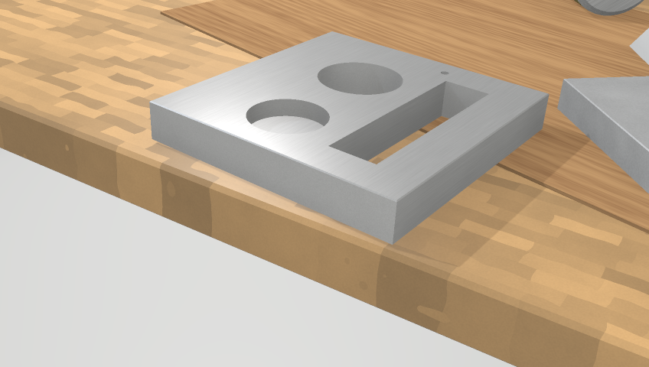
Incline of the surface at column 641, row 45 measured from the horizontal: 90 degrees
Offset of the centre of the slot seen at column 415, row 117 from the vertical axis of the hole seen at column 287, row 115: 5.6 centimeters
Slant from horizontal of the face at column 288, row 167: 90 degrees
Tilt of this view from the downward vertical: 61 degrees
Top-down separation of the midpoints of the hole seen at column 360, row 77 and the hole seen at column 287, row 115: 5.9 centimeters
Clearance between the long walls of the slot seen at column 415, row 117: 2.4 centimeters
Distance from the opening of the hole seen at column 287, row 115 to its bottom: 0.9 centimeters
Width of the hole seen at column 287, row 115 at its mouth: 3.7 centimeters
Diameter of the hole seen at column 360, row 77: 4.2 centimeters
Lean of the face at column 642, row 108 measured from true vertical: 90 degrees
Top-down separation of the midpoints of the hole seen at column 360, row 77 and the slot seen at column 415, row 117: 5.0 centimeters
